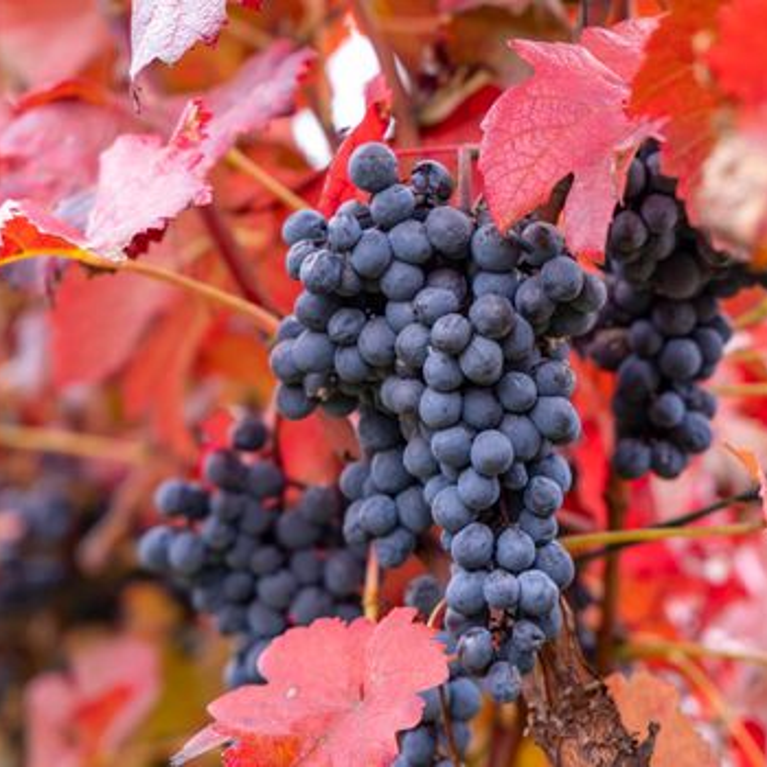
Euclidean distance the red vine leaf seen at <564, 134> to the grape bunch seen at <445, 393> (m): 0.086
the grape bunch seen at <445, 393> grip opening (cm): 9.1
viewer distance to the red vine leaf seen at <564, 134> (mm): 596
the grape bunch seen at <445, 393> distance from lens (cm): 57.6
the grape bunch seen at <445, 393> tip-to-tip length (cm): 16.4
